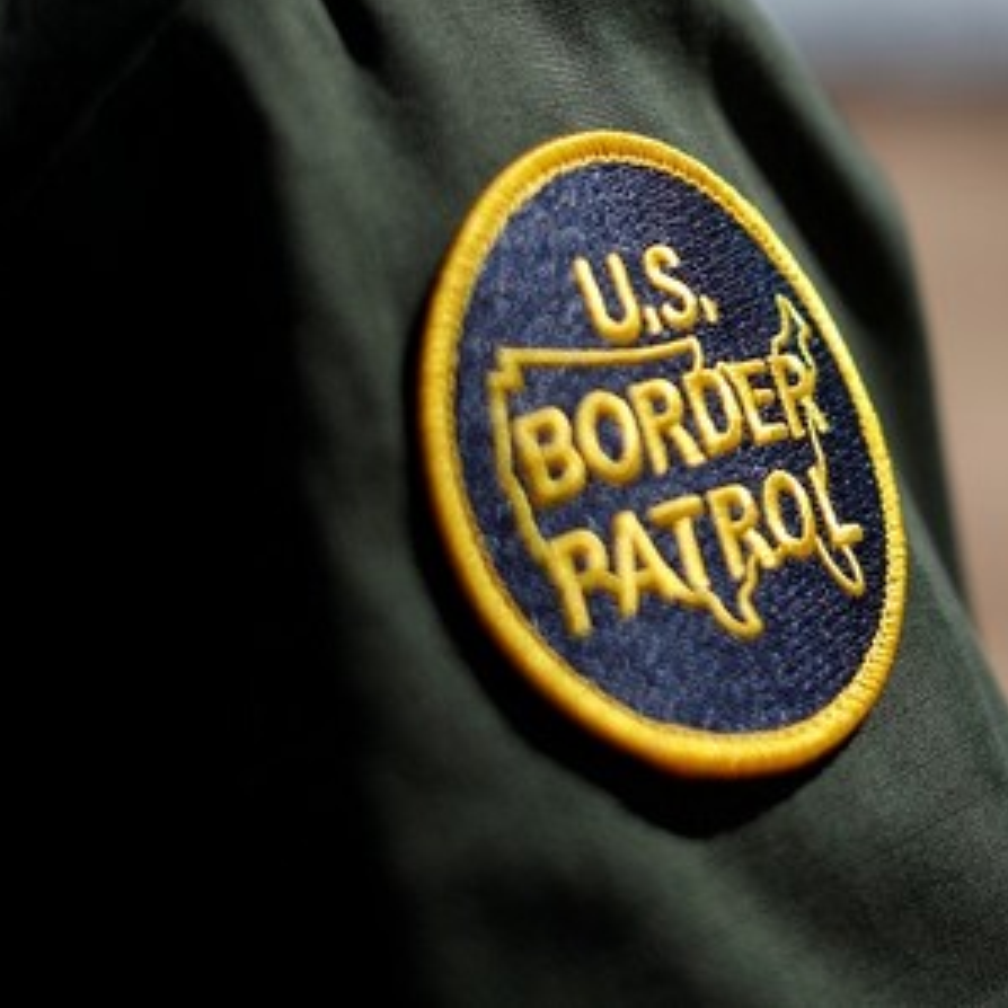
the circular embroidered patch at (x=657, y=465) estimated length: 9.3 centimeters
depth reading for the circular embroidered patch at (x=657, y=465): 61.0 centimeters
